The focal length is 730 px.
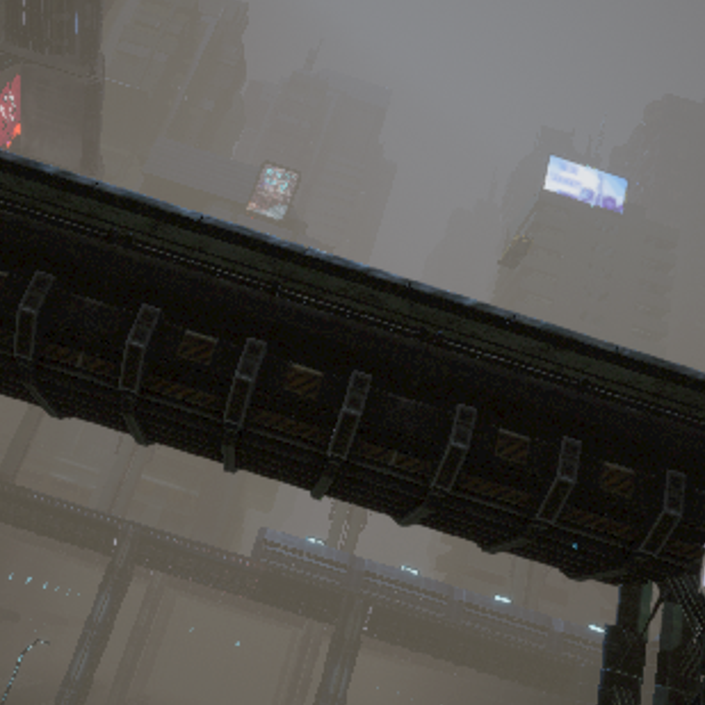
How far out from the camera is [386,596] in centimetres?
4143

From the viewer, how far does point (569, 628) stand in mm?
42563

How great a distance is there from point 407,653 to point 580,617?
1760 centimetres

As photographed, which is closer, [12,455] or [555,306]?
[12,455]

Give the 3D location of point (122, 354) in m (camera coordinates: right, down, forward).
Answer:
(-2.83, 0.03, 8.84)

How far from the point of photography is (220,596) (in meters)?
59.2

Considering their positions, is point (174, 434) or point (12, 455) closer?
point (174, 434)

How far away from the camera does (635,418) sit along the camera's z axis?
9029mm

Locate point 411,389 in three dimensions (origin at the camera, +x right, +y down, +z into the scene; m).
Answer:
(0.72, 0.46, 9.16)

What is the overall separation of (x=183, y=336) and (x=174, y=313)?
0.42 m

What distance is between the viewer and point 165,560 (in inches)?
1623

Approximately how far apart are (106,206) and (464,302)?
14.4 ft

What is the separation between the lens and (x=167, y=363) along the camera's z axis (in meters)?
8.89

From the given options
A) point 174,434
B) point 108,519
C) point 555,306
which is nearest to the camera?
point 174,434

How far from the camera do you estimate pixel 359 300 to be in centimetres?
918

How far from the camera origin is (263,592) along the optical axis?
1620 inches

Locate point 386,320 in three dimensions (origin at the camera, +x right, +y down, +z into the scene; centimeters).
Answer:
(42, -41, 950)

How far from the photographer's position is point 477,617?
42.0 metres

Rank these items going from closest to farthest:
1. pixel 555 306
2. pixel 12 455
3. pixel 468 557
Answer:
1. pixel 12 455
2. pixel 468 557
3. pixel 555 306

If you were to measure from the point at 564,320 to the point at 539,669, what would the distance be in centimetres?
4535

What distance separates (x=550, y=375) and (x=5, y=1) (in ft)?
138

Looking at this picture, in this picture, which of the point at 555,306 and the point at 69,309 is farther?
the point at 555,306

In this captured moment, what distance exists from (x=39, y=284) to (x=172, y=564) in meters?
35.4
